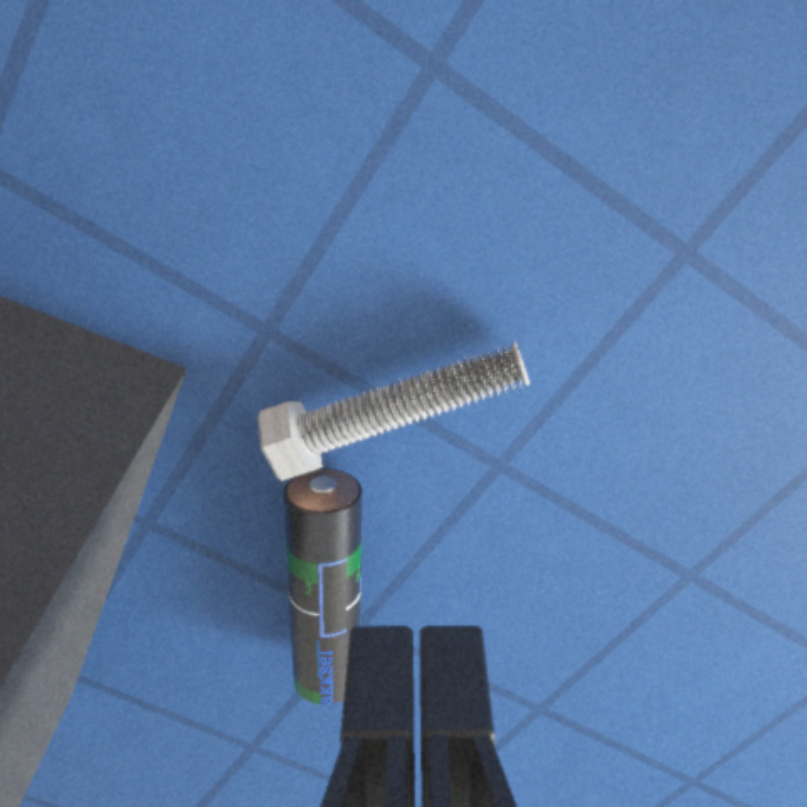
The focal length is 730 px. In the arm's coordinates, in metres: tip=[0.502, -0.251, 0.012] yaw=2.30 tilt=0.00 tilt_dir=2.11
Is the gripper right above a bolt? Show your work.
Bolt: at (379, 411)
Spot straight below the gripper: (413, 465)
Error right in the picture: about -0.006 m
Error up in the picture: about 0.017 m
Picture right, in the arm's axes = (cos(yaw), sin(yaw)) = (cos(2.30), sin(2.30)) = (-0.666, 0.746)
Picture up, in the arm's axes = (-sin(yaw), cos(yaw)) = (-0.746, -0.666)
Move = error right * picture right + error up * picture up = -0.006 * (-0.666, 0.746) + 0.017 * (-0.746, -0.666) = (-0.009, -0.016) m
Goal = tip + move = (0.502, -0.251) + (-0.009, -0.016) = (0.493, -0.267) m
Distance to move = sqrt((-0.009)^2 + (-0.016)^2) = 0.018 m
Lined up (within 0.02 m)? 0.018 < 0.02, so yes
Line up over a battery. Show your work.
Battery: at (323, 579)
Spot straight below the gripper: (413, 465)
Error right in the picture: about -0.017 m
Error up in the picture: about -0.014 m
Picture right, in the arm's axes = (cos(yaw), sin(yaw)) = (cos(2.30), sin(2.30)) = (-0.666, 0.746)
Picture up, in the arm's axes = (-sin(yaw), cos(yaw)) = (-0.746, -0.666)
Move = error right * picture right + error up * picture up = -0.017 * (-0.666, 0.746) + (-0.014) * (-0.746, -0.666) = (0.022, -0.003) m
Goal = tip + move = (0.502, -0.251) + (0.022, -0.003) = (0.524, -0.254) m
Distance to move = sqrt(0.022^2 + (-0.003)^2) = 0.022 m
Lined up to begin with (within 0.02 m)? 0.022 >= 0.02, so no
